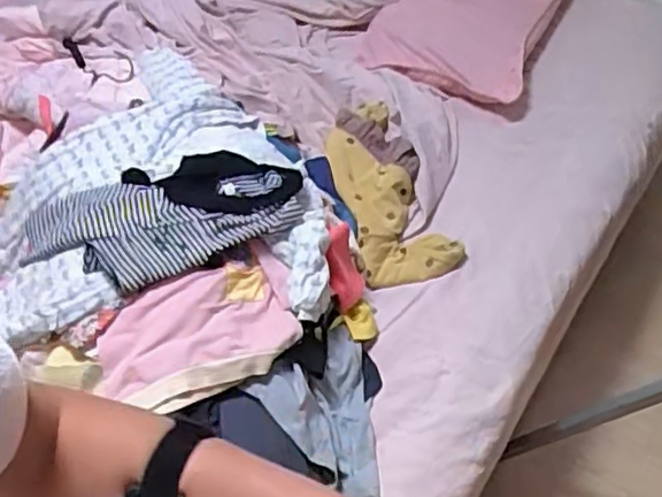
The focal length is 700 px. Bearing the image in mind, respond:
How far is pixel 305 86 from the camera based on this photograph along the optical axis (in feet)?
4.588

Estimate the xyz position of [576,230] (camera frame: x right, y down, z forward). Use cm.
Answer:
(47.4, -3.4, 135.1)

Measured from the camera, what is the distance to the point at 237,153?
1.096 m

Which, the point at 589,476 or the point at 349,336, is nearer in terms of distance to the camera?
the point at 349,336

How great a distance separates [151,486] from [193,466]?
2.6cm

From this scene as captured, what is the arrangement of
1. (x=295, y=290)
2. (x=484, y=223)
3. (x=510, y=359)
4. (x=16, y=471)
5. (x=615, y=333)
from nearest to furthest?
1. (x=16, y=471)
2. (x=295, y=290)
3. (x=510, y=359)
4. (x=484, y=223)
5. (x=615, y=333)

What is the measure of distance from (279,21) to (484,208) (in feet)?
2.228

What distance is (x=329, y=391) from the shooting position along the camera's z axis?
1.059m

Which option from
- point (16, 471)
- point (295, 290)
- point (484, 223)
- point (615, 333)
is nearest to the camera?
point (16, 471)

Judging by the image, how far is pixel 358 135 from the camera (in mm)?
1412

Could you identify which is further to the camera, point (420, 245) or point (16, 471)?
point (420, 245)

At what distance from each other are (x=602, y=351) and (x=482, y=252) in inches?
38.47

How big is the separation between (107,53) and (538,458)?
1.195 metres

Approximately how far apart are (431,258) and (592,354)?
1076mm

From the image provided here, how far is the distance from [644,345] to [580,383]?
0.715 ft

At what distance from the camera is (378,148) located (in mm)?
1399

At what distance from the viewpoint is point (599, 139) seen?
1522mm

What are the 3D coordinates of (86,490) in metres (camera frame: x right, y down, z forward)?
(-0.133, 0.132, 0.382)

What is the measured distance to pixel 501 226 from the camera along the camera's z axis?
1370 millimetres

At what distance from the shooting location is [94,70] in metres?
1.211

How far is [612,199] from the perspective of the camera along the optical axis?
141.1 cm

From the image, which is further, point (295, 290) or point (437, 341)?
point (437, 341)

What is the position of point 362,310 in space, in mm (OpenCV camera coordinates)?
(52, 101, 1152)
